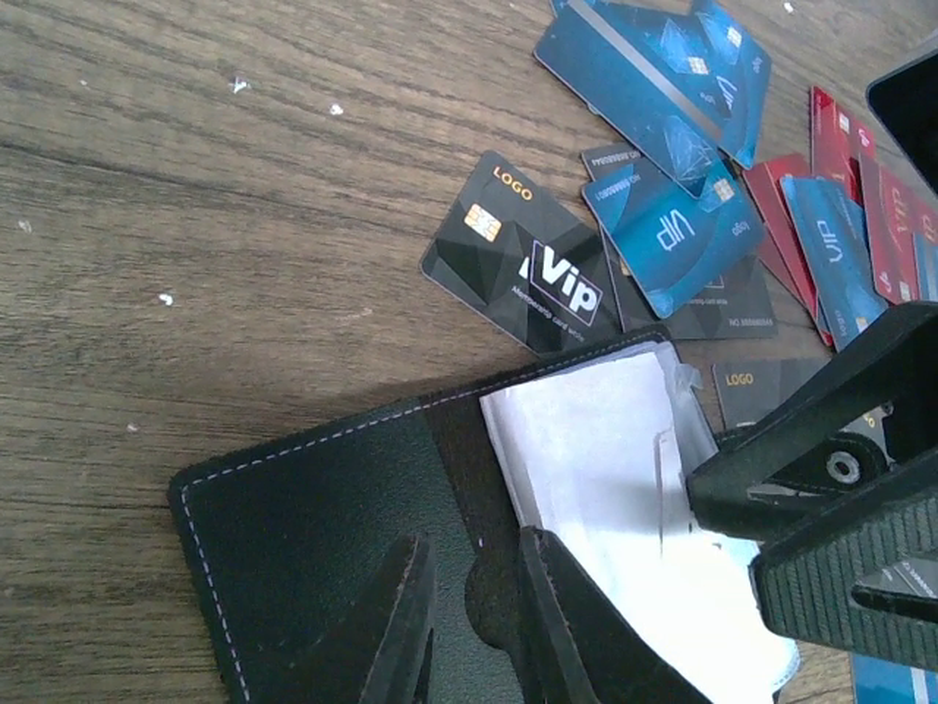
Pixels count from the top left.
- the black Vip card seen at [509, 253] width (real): 7 cm
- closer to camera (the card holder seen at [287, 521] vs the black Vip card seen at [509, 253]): the card holder
